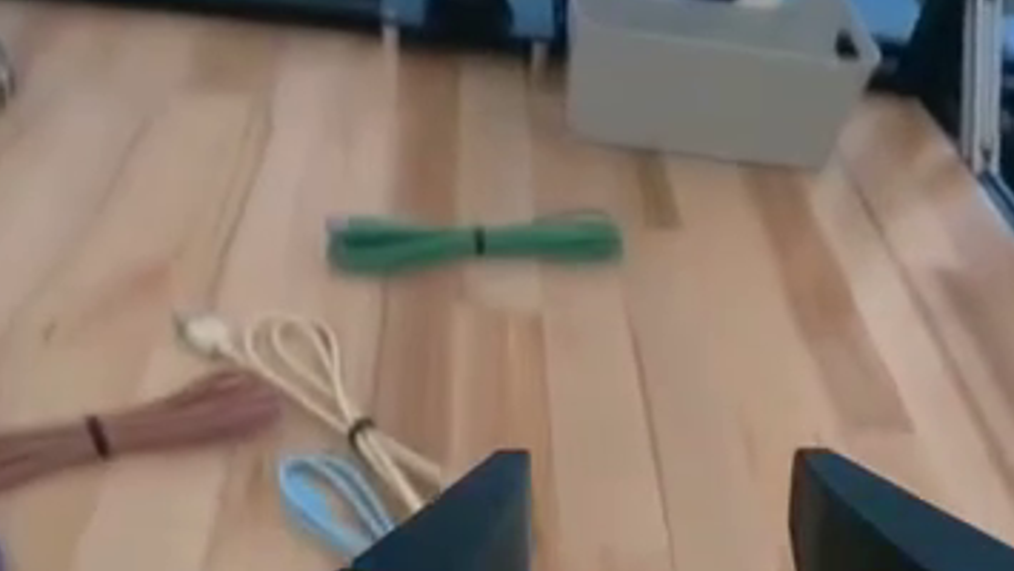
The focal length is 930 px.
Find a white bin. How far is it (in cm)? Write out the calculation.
Position in the image: (701, 75)
Endpoints: (570, 43), (863, 92)
Size in pixels = sqrt((863 - 570)^2 + (92 - 43)^2) = 297 px
Real size: about 18.6 cm
Distance from the camera = focal length * real size / size in pixels = 930 * 18.6 / 297 = 58.2 cm
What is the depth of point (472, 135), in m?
0.588
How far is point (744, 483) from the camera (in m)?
0.405
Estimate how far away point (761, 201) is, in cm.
58.7
